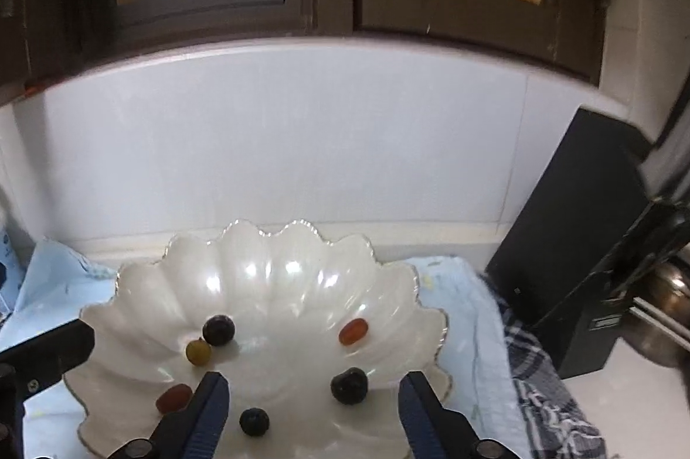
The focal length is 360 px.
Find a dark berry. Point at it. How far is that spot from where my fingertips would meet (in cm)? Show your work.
Where the fingertips would meet: at (316, 380), depth ≈ 12.9 cm
Dark berry: at (349, 386), depth ≈ 25.3 cm
Ahead = object depth - fingertip depth = 25.3 - 12.9 = 12.4 cm
Right of the fingertips ≈ 2.4 cm
Down from the fingertips ≈ 4.0 cm
Total distance = √(ahead² + right² + down²) = √(12.4² + 2.4² + 4.0²) = 13.2 cm
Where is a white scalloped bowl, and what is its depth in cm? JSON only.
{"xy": [290, 288], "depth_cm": 34.8}
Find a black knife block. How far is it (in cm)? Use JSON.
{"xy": [554, 267], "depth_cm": 26.5}
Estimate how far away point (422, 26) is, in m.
0.303
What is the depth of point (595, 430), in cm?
21.8
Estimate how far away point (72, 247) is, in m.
0.369
